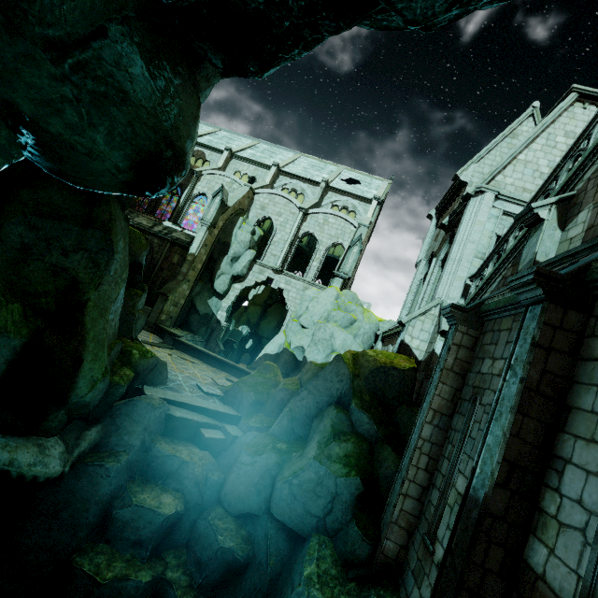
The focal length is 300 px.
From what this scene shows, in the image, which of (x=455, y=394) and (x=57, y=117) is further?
(x=455, y=394)

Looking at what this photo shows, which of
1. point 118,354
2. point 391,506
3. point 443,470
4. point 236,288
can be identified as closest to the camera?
point 443,470

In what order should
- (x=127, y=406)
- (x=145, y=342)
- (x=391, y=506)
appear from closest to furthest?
(x=391, y=506) → (x=127, y=406) → (x=145, y=342)

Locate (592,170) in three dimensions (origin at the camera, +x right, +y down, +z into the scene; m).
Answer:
(7.13, -3.12, 7.25)

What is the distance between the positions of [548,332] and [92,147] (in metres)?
7.97

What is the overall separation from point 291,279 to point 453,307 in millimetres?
20732

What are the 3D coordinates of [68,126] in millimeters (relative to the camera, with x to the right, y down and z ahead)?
(-3785, -2833, 4914)

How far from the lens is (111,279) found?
830cm

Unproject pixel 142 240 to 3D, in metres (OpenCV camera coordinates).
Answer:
(-5.77, -2.15, 11.02)

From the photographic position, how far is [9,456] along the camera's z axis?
18.8ft

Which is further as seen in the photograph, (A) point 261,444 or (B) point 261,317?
(B) point 261,317

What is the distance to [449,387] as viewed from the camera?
7090 mm

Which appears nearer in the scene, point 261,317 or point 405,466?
point 405,466

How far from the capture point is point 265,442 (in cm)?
927

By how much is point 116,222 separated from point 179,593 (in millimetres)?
9377

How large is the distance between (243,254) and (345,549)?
23.8 m

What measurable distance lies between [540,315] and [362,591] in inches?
257

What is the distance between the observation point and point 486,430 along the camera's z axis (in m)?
4.51

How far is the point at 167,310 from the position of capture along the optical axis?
2342 centimetres

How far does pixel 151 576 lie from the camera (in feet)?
23.2

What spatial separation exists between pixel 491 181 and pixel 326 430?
1278 centimetres

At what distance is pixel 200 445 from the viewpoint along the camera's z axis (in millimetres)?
9727

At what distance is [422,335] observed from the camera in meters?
12.3
